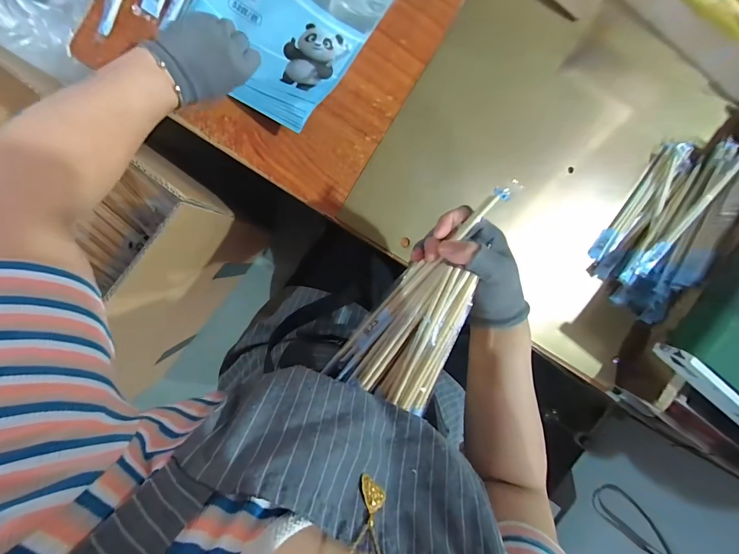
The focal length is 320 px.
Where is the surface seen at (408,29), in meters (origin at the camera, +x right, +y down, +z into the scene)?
(0.053, -0.337, 0.440)

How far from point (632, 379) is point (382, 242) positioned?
454 mm

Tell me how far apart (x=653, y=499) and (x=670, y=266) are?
65.7 cm

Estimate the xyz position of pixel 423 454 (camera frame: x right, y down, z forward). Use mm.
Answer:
(45, 149, 272)

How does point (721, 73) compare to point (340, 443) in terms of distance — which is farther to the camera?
point (721, 73)

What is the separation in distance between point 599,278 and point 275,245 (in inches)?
30.35

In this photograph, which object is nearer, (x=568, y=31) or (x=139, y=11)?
(x=139, y=11)

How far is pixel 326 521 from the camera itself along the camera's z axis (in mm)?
198

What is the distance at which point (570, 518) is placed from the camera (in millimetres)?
860

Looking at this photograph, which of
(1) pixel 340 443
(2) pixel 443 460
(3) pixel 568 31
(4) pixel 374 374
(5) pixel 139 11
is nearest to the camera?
(1) pixel 340 443

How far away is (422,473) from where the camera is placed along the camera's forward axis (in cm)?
26.0

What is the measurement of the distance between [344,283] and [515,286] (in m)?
0.249

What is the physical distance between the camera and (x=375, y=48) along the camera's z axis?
0.437 m

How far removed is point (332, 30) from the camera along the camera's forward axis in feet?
1.375

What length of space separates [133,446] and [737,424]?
75.5cm

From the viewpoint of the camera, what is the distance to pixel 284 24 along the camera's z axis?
16.38 inches

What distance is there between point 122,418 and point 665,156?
72.3 cm

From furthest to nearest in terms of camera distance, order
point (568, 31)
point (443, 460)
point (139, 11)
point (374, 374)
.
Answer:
point (568, 31) → point (139, 11) → point (374, 374) → point (443, 460)

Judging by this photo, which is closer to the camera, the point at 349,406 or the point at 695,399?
the point at 349,406

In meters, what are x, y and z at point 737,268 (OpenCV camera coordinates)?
(0.492, -0.011, 0.432)

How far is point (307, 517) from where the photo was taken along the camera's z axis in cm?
18.9

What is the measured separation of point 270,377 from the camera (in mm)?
277

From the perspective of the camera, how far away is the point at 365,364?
0.334 metres
